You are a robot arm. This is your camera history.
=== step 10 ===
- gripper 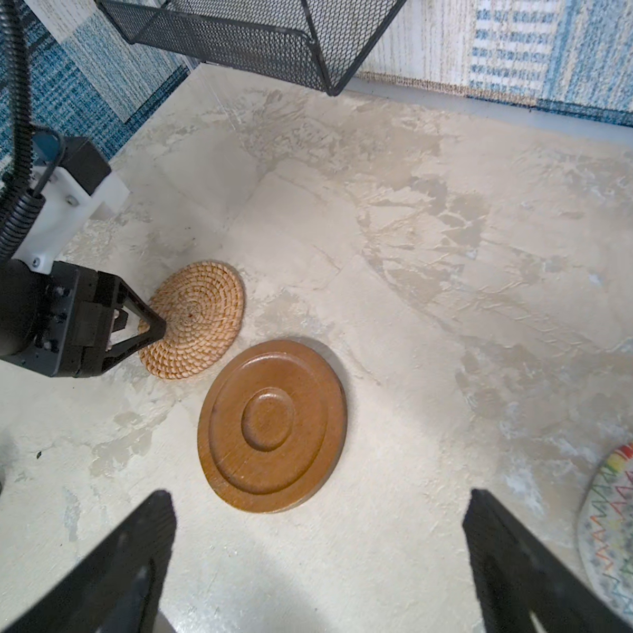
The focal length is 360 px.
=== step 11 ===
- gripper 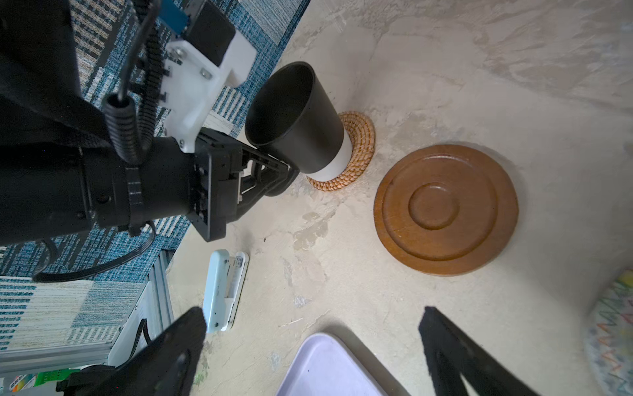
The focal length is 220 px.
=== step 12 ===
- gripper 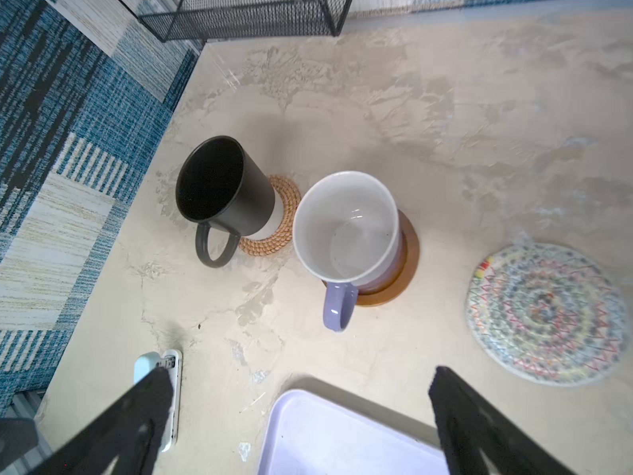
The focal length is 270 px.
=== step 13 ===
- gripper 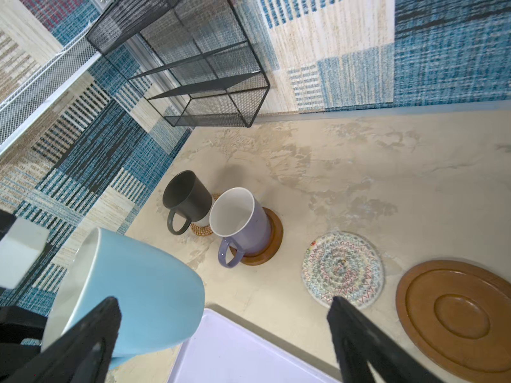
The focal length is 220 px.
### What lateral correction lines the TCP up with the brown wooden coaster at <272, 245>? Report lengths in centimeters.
8.9 to the right

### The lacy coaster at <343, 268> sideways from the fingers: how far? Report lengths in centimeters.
17.4 to the right

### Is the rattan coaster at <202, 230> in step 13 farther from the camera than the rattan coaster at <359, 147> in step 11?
Yes

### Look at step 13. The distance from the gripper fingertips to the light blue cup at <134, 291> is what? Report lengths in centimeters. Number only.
8.7

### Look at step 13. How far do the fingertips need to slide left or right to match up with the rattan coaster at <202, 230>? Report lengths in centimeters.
4.7 to the left

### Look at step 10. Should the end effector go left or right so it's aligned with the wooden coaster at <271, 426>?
left

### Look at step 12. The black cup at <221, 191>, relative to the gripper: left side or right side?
left

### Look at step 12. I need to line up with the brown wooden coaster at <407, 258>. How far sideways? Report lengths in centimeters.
10.9 to the right

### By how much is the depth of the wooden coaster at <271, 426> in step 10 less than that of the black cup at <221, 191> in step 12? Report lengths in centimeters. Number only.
8.3

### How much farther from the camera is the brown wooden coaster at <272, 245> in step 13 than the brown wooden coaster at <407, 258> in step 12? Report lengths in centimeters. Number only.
11.3

